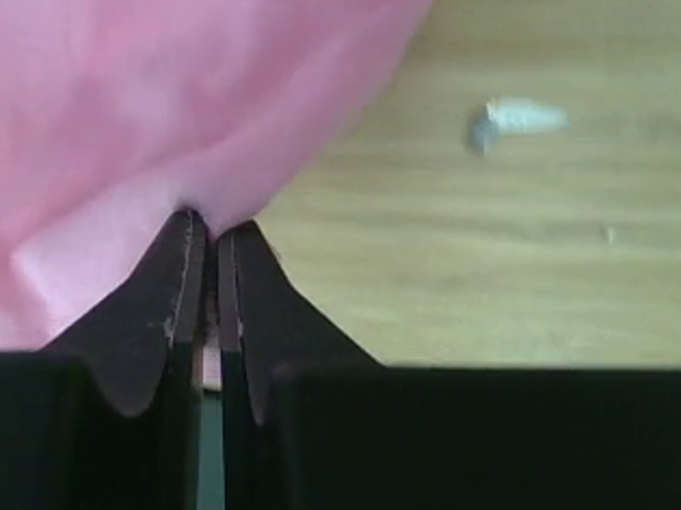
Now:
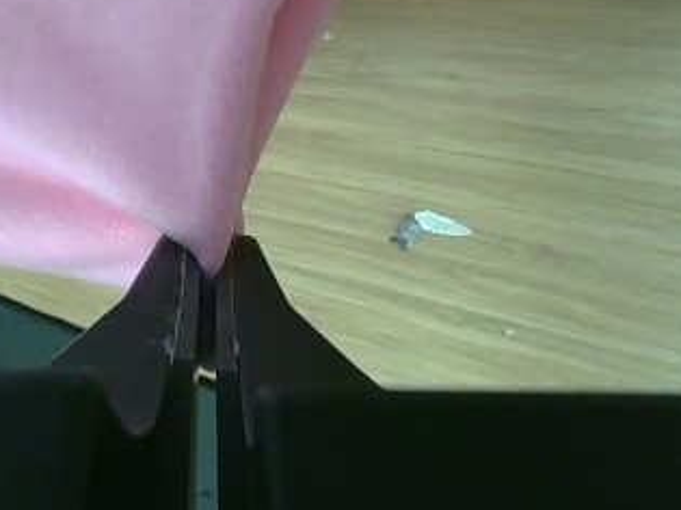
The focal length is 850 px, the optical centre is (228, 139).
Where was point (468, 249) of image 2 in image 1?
[560, 142]
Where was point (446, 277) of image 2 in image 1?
[530, 183]
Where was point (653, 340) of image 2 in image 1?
out of view
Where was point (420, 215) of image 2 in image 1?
[497, 111]
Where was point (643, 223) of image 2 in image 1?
out of view
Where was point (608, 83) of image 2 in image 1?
out of view
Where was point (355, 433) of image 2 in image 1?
on the gripper
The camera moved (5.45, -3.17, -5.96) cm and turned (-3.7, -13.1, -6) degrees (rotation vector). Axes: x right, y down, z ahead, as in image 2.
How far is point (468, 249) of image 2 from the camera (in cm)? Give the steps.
In image 1: (560, 142)
Lens distortion: small
Without the rotation = (560, 142) rotated by (3.7, 13.1, 6) degrees = (811, 134)
Parallax in x = 811 − 468 = 343 px
Pixels from centre = 811 − 228 = 583 px
Depth = (focal length × move right − pixels from centre × move ahead) ÷ parallax = (850 × 5.45 − 583 × (-5.96)) ÷ 343 = (4632.5 − (-3474.68)) ÷ 343 = 8107.18 ÷ 343 = 23.6 cm
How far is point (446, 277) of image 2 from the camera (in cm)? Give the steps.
In image 1: (530, 183)
Lens distortion: small
Without the rotation = (530, 183) rotated by (3.7, 13.1, 6) degrees = (767, 176)
Parallax in x = 767 − 446 = 321 px
Pixels from centre = 767 − 228 = 539 px
Depth = (focal length × move right − pixels from centre × move ahead) ÷ parallax = (850 × 5.45 − 539 × (-5.96)) ÷ 321 = (4632.5 − (-3212.44)) ÷ 321 = 7844.94 ÷ 321 = 24.4 cm
